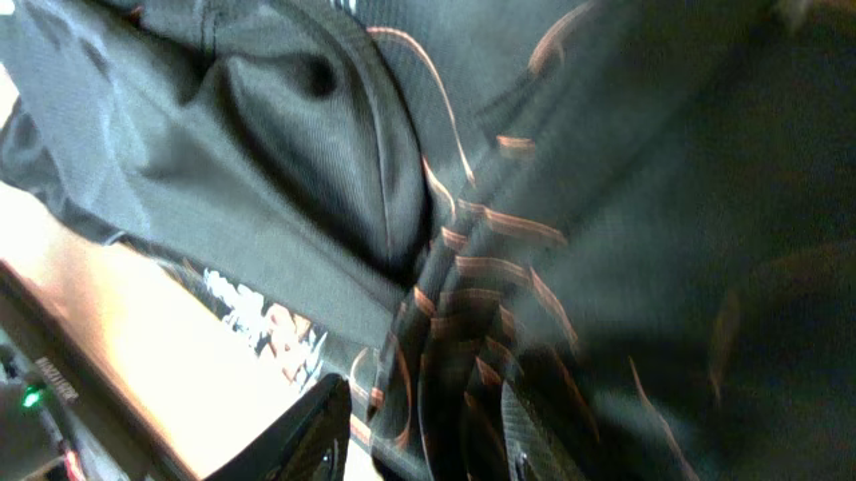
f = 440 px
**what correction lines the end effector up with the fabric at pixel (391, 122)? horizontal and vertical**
Left 0.7 cm; up 5.6 cm

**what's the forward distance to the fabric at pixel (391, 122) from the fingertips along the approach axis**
1.7 cm

